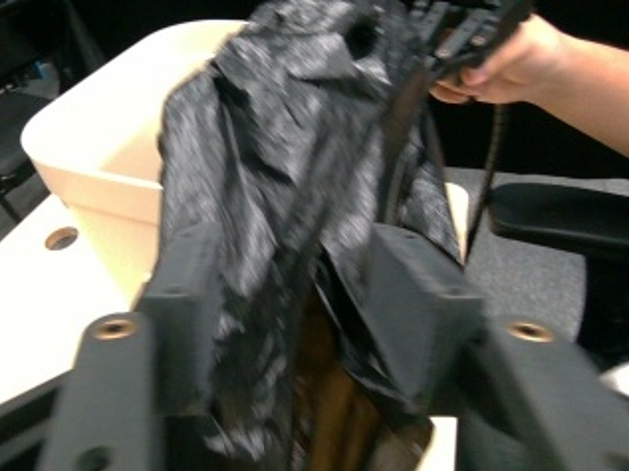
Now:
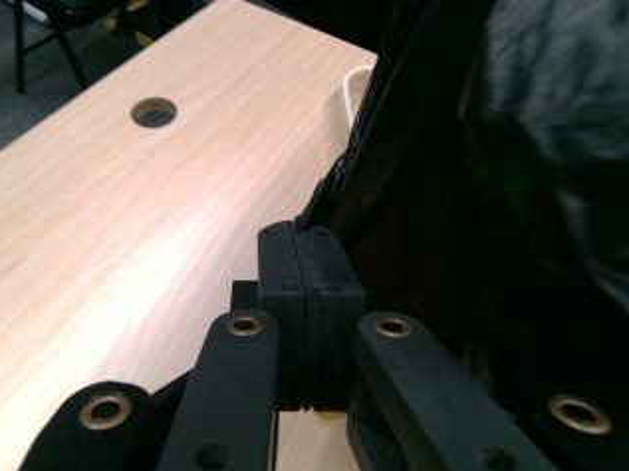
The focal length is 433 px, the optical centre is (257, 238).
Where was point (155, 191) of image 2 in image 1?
[67, 295]
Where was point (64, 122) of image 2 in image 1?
out of view
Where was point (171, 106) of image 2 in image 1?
[75, 230]
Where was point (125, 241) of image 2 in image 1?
[46, 337]
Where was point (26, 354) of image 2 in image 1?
out of view
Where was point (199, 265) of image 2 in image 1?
hidden
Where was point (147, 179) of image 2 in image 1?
[60, 288]
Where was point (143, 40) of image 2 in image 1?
hidden
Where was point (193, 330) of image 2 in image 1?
hidden
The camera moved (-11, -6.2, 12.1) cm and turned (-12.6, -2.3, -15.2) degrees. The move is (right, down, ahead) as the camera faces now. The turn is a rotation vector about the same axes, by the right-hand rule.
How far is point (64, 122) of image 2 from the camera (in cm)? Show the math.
In image 1: out of view, so can't triangulate
Depth by eye ~ 45.5 cm
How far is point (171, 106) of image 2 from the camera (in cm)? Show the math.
In image 1: (75, 230)
Lens distortion: small
Corrected for the turn = (75, 230) rotated by (12.6, 2.3, 15.2) degrees = (109, 88)
Parallax in x = 109 - 171 = -62 px
Pixels from centre = 109 - 257 = -148 px
Depth = (focal length * move right - pixels from centre * move ahead) / parallax = (433 * (-11) - (-148) * 12.1) / (-62) = (-4763 - (-1790.8)) / (-62) = -2972.2 / (-62) = 47.9 cm
